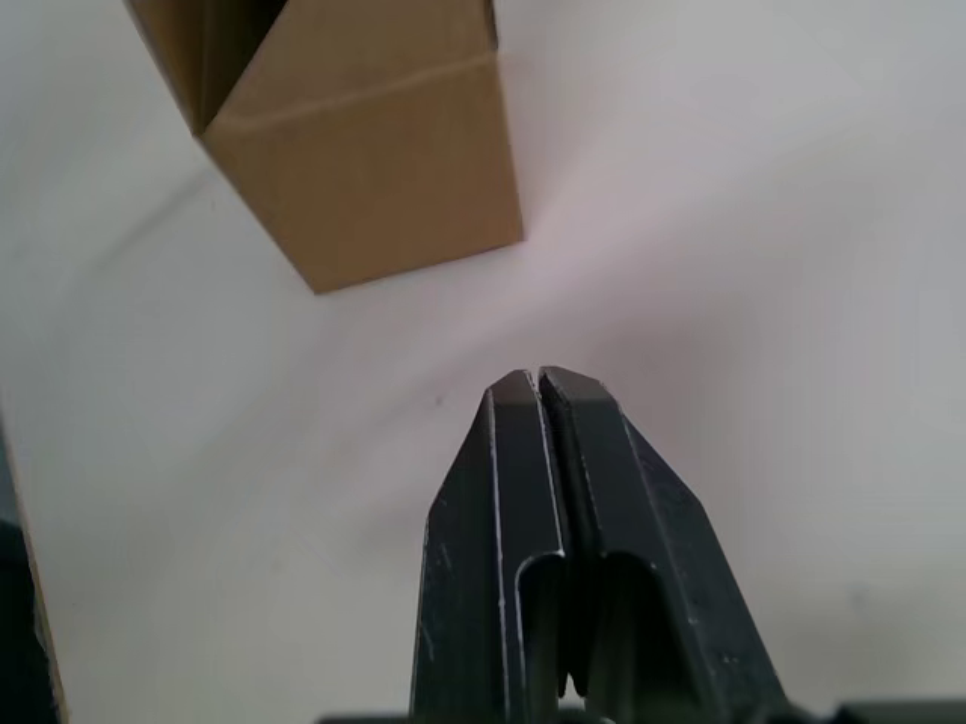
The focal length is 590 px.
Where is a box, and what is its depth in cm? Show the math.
Position in the image: (350, 116)
Endpoints: (206, 148), (504, 108)
Span in pixels = sqrt((504 - 206)**2 + (148 - 108)**2) = 301 px
Physical span ~ 6.9 cm
Distance = focal length * physical span / span in pixels = 590 * 6.9 / 301 = 13.5 cm
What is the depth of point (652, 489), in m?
0.066
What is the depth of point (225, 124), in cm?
13.0
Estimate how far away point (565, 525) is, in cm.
6.3
